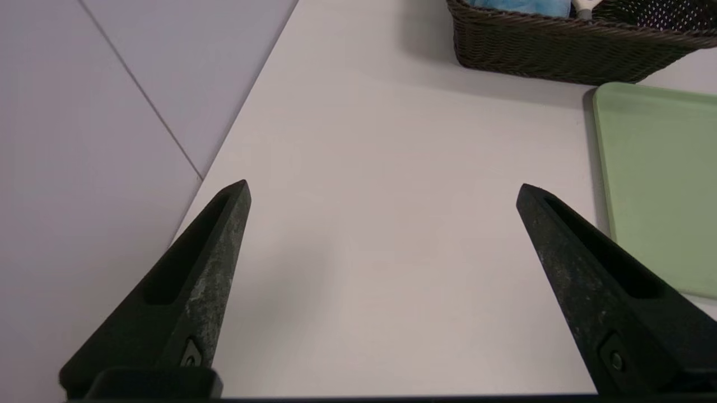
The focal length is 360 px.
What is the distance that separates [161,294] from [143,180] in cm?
27.3

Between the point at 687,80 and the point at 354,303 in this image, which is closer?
the point at 354,303

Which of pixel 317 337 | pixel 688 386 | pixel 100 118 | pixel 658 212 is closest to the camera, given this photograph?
pixel 688 386

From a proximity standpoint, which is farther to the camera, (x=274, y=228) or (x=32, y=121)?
(x=274, y=228)

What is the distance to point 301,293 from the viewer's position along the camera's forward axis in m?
0.330

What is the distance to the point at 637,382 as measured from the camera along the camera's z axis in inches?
2.76

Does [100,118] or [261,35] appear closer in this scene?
[100,118]

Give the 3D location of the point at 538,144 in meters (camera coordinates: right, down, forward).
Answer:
(0.207, -0.068, 0.412)

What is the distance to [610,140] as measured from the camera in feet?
1.339

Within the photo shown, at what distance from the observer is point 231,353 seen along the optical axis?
305mm

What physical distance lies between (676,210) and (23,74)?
21.37 inches

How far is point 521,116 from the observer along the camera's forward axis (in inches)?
17.09

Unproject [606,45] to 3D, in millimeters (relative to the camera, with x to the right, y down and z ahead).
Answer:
(272, -173, 389)

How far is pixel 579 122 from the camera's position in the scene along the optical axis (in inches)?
16.87

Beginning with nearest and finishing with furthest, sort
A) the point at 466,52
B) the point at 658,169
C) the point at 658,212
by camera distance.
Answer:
1. the point at 658,212
2. the point at 658,169
3. the point at 466,52

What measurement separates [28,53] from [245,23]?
0.263 m

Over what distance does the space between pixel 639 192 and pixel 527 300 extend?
18.2cm

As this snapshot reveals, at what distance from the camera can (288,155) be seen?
0.410 meters

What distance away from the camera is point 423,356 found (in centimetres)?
30.1

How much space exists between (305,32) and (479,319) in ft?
1.465

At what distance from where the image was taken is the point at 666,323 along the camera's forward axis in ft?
0.224

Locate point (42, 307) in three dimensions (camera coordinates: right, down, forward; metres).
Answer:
(-0.211, 0.069, 0.239)

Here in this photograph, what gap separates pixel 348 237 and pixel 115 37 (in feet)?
0.805
